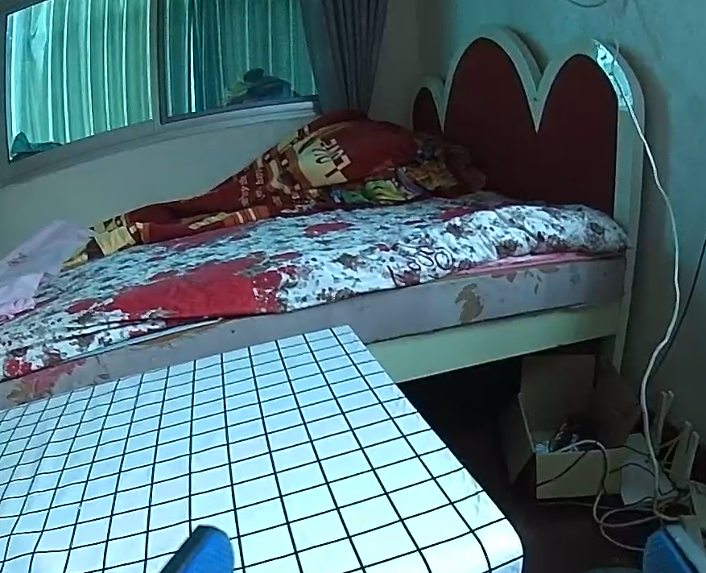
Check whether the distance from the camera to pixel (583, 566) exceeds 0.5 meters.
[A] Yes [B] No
A
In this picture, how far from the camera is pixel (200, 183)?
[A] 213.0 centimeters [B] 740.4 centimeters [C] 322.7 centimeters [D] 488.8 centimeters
A
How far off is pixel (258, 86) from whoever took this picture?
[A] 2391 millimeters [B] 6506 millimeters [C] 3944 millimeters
A
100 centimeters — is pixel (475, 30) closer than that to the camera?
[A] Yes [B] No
B
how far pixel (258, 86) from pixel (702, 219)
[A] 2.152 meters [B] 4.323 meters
A
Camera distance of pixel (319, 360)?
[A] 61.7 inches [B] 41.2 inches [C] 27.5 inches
C
